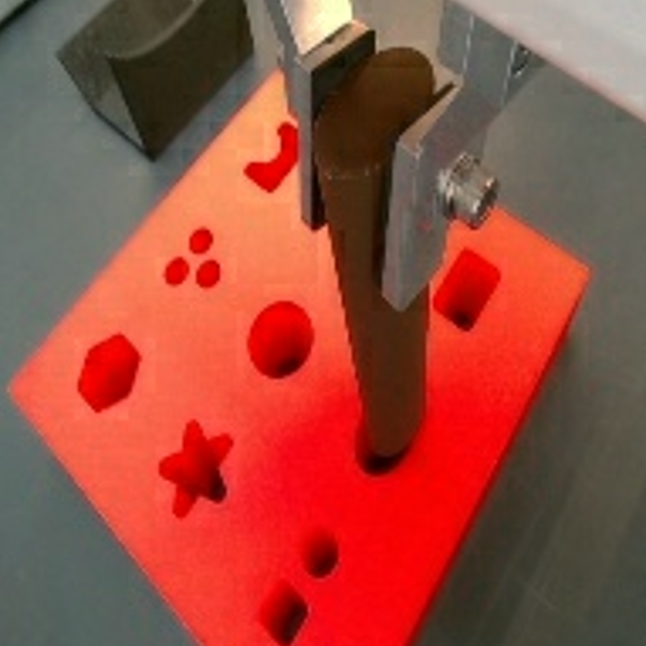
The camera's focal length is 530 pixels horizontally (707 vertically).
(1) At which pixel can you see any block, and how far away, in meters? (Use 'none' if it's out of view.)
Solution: x=113, y=448, 0.270 metres
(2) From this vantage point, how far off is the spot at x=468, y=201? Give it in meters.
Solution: 0.108 metres
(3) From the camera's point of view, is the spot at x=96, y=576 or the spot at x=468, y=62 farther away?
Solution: the spot at x=96, y=576
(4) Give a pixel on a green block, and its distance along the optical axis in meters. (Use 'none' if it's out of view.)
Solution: none
